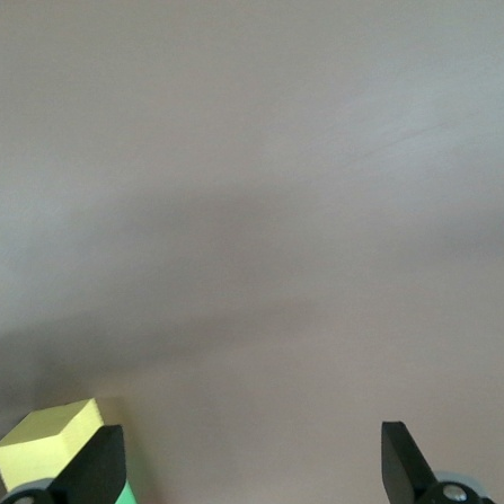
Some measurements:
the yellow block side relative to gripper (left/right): left
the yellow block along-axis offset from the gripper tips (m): 0.178
